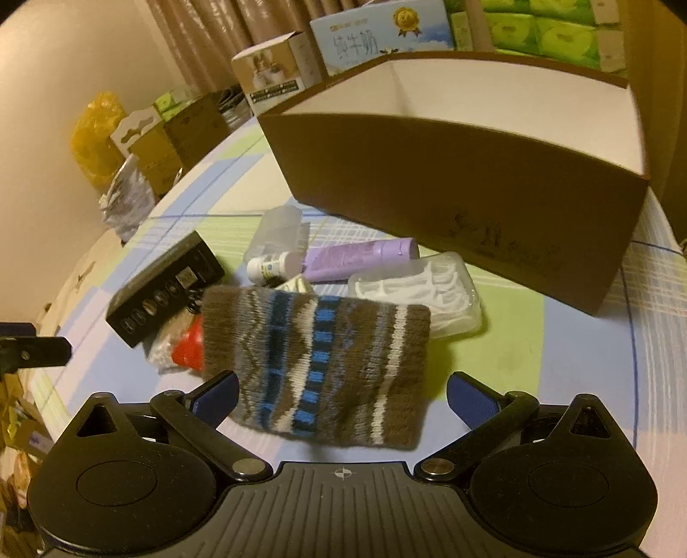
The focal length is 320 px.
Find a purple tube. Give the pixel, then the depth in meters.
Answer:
[360, 255], 0.255 meters

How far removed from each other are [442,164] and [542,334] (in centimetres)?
13.2

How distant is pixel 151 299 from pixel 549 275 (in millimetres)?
332

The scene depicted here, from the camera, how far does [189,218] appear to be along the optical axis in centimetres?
46.0

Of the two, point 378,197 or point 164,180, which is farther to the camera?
point 164,180

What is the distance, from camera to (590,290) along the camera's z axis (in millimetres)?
168

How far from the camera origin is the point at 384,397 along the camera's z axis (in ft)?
0.582

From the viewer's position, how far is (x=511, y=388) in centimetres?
17.4

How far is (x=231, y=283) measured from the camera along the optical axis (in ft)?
1.055

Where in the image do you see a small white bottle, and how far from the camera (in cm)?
(270, 266), 27.5 cm

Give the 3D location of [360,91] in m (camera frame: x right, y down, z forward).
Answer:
(0.025, -0.277, 0.368)

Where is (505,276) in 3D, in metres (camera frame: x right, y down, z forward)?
(0.125, -0.017, 0.225)

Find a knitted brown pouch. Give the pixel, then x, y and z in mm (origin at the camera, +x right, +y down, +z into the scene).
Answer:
(317, 368), at (-14, 41, 183)

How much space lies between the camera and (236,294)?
187 mm

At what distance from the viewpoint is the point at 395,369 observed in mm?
170

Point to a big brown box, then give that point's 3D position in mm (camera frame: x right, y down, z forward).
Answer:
(464, 180), at (78, -75, 187)

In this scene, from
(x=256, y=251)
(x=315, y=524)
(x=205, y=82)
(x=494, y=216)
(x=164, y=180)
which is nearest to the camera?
(x=315, y=524)

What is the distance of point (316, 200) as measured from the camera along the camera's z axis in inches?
13.45

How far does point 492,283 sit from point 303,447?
0.591ft

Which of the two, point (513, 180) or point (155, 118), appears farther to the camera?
point (155, 118)

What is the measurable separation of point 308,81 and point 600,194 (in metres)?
0.607
